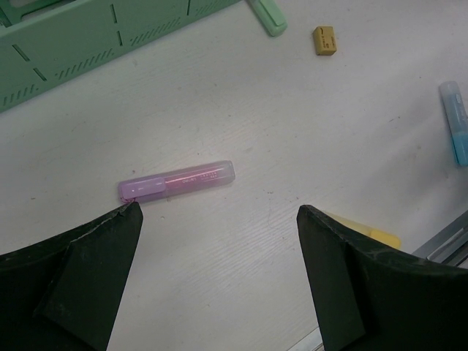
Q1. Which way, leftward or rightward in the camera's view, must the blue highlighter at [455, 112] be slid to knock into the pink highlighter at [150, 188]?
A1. leftward

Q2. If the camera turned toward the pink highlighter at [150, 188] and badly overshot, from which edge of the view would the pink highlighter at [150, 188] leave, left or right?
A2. right

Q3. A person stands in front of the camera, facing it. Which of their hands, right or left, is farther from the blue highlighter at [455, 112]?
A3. right

